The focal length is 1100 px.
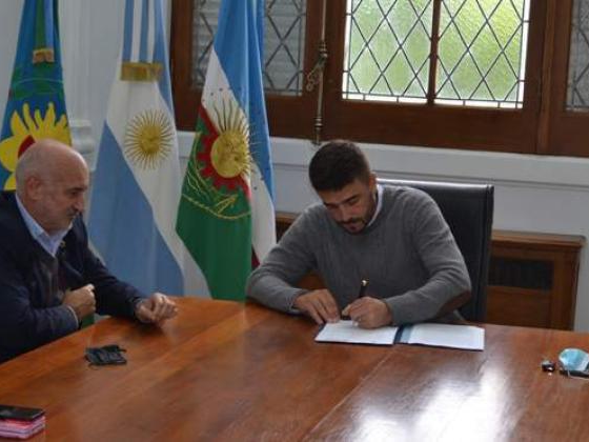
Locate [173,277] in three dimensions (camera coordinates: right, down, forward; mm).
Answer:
(-509, 236, 4621)

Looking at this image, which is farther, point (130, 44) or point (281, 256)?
point (130, 44)

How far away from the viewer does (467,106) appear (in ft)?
16.1

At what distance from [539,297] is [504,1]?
1.31 metres

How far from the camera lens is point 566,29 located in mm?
4738

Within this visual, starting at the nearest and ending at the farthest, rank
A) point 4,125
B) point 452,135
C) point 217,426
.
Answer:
point 217,426 < point 4,125 < point 452,135

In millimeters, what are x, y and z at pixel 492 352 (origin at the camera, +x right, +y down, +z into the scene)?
(506, 334, 2807)

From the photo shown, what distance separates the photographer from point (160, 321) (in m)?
2.94

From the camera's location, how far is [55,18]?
415cm

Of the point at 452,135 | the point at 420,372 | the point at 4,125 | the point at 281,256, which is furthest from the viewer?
the point at 452,135

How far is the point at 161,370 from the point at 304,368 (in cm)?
33

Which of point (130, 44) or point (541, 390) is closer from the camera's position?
point (541, 390)

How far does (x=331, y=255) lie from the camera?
3345 mm

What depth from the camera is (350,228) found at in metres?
3.30

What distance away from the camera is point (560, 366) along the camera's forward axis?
8.71ft

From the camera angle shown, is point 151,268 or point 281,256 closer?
point 281,256

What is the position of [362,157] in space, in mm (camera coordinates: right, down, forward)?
(197, -185, 3204)

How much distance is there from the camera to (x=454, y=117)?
491 centimetres

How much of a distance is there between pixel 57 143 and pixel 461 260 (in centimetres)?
119

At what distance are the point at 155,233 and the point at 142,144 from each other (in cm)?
37

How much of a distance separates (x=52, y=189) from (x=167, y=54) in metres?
1.83

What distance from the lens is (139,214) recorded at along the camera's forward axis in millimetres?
4559

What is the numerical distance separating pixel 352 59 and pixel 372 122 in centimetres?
31
